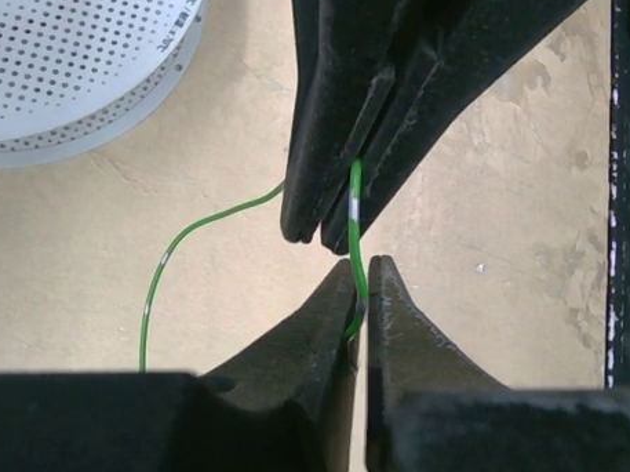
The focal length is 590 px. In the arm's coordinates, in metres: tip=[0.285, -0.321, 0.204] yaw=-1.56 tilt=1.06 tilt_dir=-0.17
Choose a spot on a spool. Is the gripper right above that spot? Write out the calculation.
Spool: at (4, 43)
Going straight down, the gripper lands at: (273, 279)
Offset right in the image: about -0.120 m
Offset up in the image: about 0.090 m
Image right, in the arm's axes = (cos(yaw), sin(yaw)) = (cos(-1.56), sin(-1.56)) = (0.011, -1.000)
Image up, in the arm's axes = (-sin(yaw), cos(yaw)) = (1.000, 0.011)
Move = offset right * image right + offset up * image up = -0.120 * (0.011, -1.000) + 0.090 * (1.000, 0.011) = (0.089, 0.121) m
New position = tip + move = (0.285, -0.321) + (0.089, 0.121) = (0.374, -0.200) m
Length of the move = sqrt(0.089^2 + 0.121^2) = 0.150 m
Lined up (within 0.02 m)? 0.150 >= 0.02, so no
